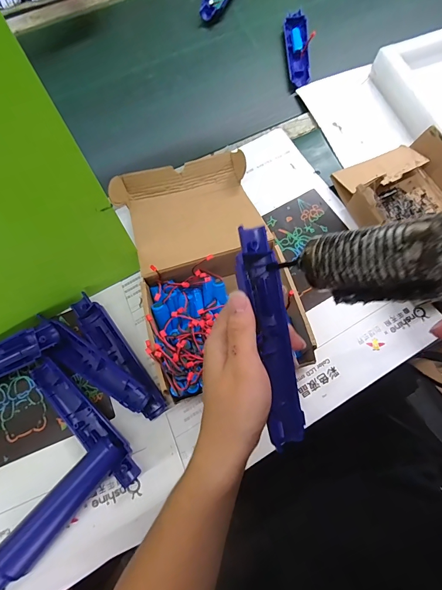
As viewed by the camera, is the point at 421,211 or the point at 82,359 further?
the point at 421,211

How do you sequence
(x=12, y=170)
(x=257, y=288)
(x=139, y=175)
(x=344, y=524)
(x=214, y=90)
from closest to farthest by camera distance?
(x=257, y=288) → (x=344, y=524) → (x=139, y=175) → (x=214, y=90) → (x=12, y=170)

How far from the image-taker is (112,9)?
0.617 meters

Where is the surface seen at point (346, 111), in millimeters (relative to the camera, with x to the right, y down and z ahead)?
(193, -284, 518)

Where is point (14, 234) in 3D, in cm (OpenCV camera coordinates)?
(-36.4, -10.6, 59.0)

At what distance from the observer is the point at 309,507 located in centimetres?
39.0

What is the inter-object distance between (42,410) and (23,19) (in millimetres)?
659

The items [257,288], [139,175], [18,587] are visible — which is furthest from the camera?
[139,175]

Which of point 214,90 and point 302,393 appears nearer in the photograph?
point 302,393

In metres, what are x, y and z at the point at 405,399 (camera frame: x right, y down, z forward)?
(0.386, 0.218, 0.700)

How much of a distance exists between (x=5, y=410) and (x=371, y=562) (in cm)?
43.6

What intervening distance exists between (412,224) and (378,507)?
1.164 ft

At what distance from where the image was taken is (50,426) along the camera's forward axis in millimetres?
378

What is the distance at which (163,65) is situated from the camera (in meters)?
0.567

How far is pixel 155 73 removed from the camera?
1.838ft

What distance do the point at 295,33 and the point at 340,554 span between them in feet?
2.470

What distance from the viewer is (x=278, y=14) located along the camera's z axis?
595mm

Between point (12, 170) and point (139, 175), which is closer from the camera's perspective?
point (139, 175)

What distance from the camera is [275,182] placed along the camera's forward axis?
1.585 ft

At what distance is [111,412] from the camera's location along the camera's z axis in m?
0.379

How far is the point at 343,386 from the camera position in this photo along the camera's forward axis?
0.388m

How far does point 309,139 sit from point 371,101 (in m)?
0.124

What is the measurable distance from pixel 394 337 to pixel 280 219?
21.0cm
